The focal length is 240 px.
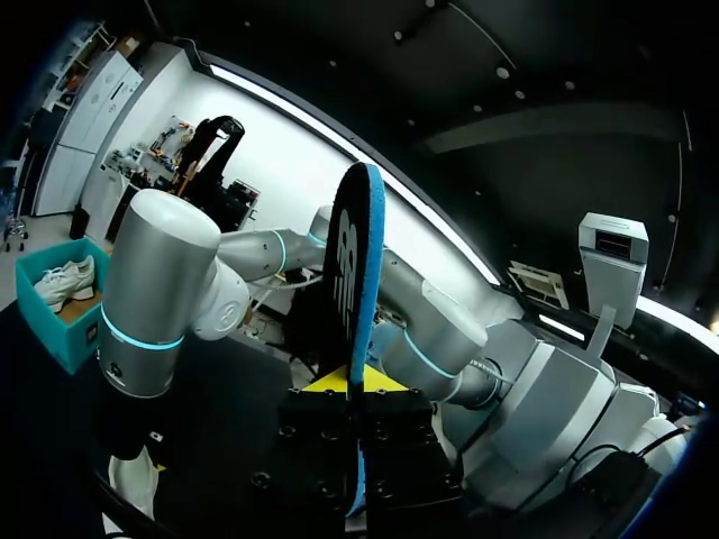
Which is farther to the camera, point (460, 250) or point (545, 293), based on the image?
point (460, 250)

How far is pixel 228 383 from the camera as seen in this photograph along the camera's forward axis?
2.004 feet

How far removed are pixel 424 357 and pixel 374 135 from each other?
3099 millimetres

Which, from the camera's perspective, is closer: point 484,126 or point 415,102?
point 484,126

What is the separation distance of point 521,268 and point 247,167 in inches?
160.03

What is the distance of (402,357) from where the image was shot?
1.147ft

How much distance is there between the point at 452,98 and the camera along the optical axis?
1.85 meters

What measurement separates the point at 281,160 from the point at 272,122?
0.58 m

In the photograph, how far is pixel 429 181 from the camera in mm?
3143

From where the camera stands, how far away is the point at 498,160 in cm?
231.0

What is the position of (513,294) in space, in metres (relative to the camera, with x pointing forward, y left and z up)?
(4.040, -3.152, -0.397)

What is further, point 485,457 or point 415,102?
point 415,102

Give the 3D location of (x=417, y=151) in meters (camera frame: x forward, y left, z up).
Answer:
(2.840, -0.809, 1.684)

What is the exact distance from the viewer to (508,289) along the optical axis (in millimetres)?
4109

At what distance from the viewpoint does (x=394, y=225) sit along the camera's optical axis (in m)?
3.54

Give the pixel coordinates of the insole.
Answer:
[356, 271]

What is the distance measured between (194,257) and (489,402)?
1.946 ft

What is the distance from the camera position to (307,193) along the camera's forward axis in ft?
9.67
